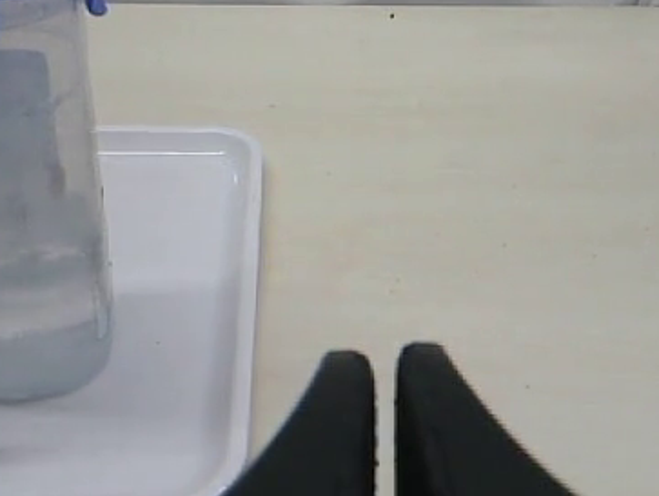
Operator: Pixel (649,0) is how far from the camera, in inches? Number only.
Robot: 29
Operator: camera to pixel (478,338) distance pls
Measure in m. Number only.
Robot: 0.41
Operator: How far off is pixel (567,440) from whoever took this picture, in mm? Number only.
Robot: 365
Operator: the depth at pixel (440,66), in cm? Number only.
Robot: 64
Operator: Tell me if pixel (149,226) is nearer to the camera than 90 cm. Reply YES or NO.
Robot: YES.
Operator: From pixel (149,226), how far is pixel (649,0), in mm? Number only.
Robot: 482
